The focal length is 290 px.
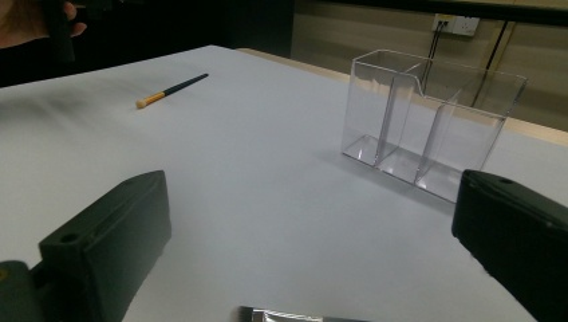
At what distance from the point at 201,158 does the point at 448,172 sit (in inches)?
9.18

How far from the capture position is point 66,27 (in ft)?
1.236

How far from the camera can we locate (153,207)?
0.076 meters

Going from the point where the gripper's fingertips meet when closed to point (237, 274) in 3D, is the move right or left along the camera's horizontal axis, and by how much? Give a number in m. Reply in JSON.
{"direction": "left", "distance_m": 0.039}

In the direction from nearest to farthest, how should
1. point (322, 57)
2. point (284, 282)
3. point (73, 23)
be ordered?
point (284, 282)
point (73, 23)
point (322, 57)

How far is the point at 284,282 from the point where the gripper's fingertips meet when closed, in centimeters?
10.6

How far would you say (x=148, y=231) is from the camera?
0.241ft

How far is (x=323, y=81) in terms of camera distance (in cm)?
50.9

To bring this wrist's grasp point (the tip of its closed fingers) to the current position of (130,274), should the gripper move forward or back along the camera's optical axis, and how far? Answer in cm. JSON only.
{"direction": "back", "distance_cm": 4.5}

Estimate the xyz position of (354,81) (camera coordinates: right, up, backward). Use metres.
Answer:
(0.066, 0.073, -0.269)

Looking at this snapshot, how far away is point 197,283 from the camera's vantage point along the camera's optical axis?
7.40 inches

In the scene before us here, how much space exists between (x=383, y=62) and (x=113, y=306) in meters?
0.298

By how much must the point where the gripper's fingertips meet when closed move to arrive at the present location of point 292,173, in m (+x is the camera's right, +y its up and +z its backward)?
(0.000, -0.007, -0.174)

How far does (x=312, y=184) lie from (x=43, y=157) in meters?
0.284

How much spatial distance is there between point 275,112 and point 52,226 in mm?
272

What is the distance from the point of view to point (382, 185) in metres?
0.272

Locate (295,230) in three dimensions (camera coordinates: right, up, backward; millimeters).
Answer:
(9, -54, -226)

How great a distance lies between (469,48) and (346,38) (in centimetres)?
62.5

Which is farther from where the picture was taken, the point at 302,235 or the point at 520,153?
the point at 520,153

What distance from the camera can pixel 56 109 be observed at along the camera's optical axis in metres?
0.402

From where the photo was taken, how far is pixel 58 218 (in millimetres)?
234

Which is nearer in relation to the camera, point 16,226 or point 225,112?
point 16,226

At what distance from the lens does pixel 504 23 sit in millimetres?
1180

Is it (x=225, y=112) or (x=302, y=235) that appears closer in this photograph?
(x=302, y=235)

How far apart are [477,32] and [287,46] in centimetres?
85.0

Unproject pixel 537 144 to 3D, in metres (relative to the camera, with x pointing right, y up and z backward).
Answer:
(0.297, 0.019, -0.337)

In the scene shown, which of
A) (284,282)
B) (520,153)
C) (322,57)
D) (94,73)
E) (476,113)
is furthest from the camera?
(322,57)
